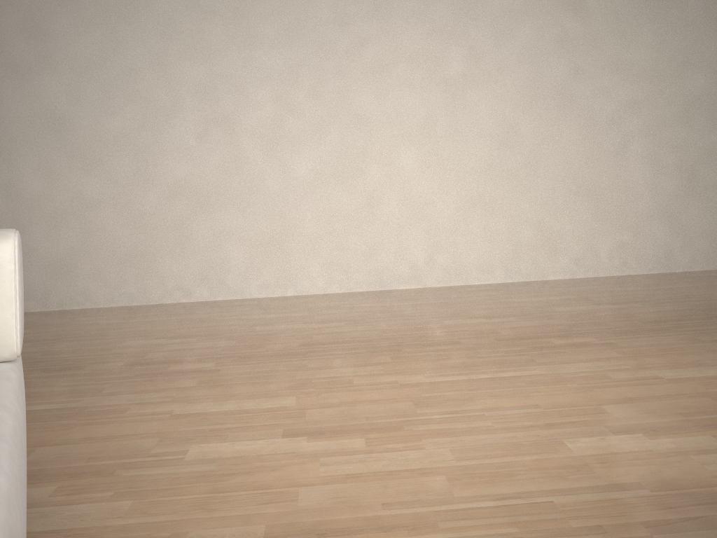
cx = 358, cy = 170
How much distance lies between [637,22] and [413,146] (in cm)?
181

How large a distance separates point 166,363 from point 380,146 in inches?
85.2

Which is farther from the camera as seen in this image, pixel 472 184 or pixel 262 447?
pixel 472 184

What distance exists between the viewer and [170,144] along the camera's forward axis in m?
4.07

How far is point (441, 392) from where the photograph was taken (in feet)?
6.14

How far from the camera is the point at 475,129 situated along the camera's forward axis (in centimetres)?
419

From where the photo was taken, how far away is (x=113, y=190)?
403 centimetres

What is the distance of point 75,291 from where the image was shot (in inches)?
157

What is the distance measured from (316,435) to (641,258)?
333cm

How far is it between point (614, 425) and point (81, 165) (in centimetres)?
357

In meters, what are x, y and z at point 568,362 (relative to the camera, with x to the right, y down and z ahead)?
(0.73, 0.66, 2.13)

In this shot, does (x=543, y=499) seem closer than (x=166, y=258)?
Yes

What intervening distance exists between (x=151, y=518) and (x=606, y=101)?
3894 mm

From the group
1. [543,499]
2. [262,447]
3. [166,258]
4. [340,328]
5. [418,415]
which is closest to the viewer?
[543,499]

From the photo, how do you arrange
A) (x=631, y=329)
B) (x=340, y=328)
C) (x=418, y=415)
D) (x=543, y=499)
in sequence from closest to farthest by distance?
(x=543, y=499) < (x=418, y=415) < (x=631, y=329) < (x=340, y=328)

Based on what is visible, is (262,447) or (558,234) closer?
(262,447)

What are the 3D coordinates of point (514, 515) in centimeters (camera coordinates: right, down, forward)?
(29, 64, 113)

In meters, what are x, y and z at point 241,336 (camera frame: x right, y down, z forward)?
(-0.54, 0.77, 2.85)

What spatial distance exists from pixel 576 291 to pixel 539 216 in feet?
2.23

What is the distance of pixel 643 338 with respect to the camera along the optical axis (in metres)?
2.41

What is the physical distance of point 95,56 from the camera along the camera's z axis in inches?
160

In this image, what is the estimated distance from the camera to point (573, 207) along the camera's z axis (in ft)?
13.8

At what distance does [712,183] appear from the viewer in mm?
4259
